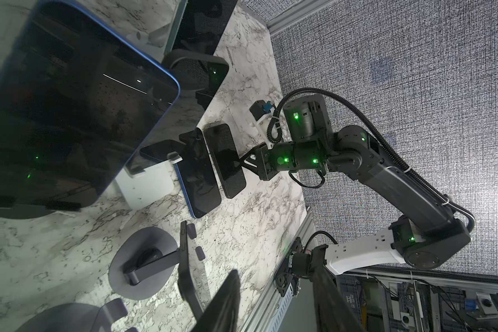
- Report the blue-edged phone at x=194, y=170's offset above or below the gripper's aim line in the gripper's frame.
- 59 mm down
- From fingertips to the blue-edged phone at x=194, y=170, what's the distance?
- 283 mm
